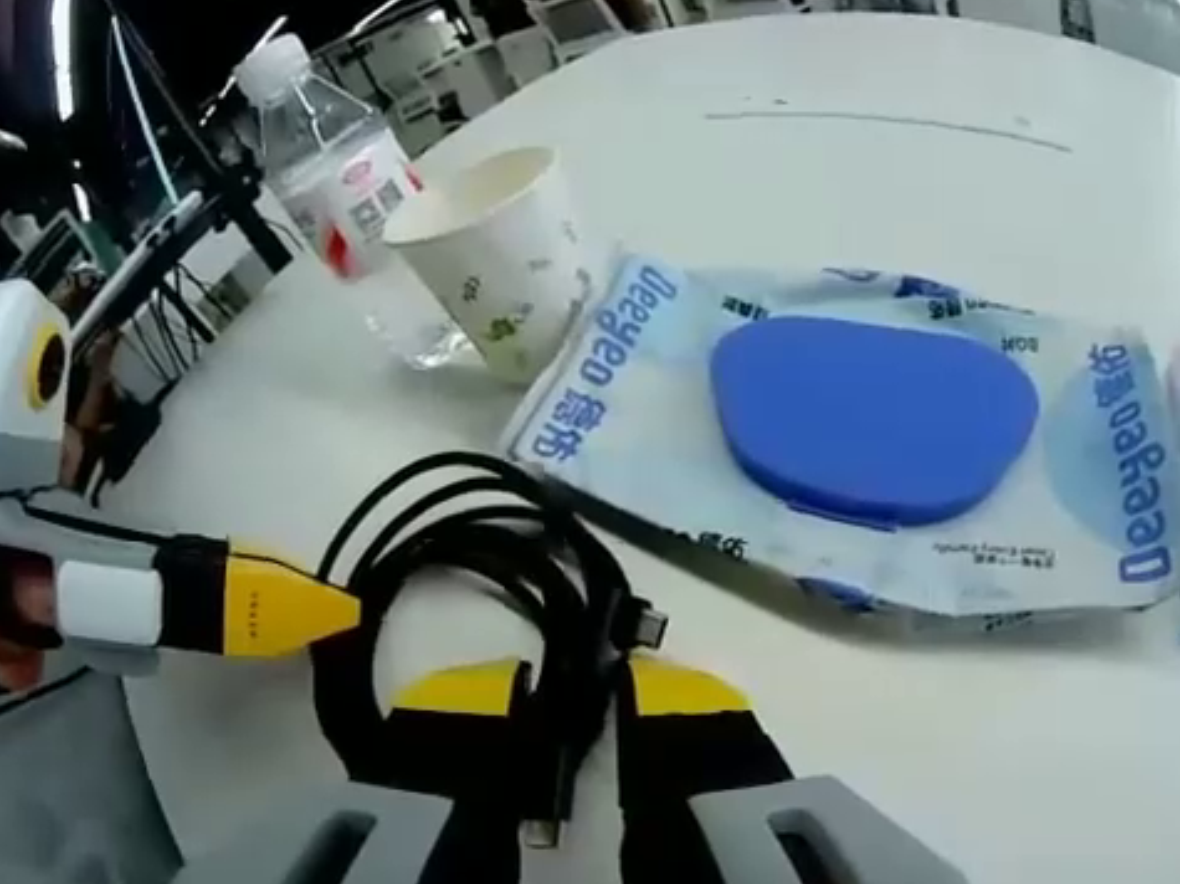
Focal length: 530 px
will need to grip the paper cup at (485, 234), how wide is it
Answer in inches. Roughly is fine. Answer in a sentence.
Width-wise, the paper cup at (485, 234) comes in at 2 inches.
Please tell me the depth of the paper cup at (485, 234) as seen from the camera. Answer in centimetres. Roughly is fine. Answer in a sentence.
Seen from the camera, the paper cup at (485, 234) lies at a depth of 16 centimetres.
